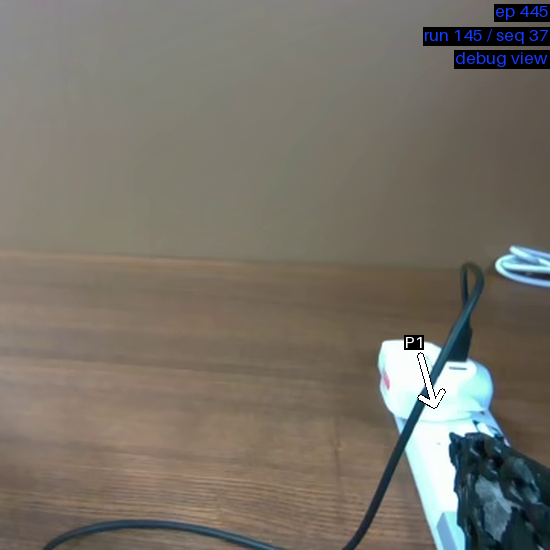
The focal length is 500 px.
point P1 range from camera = 0.336 meters
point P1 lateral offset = 0.145 meters to the right
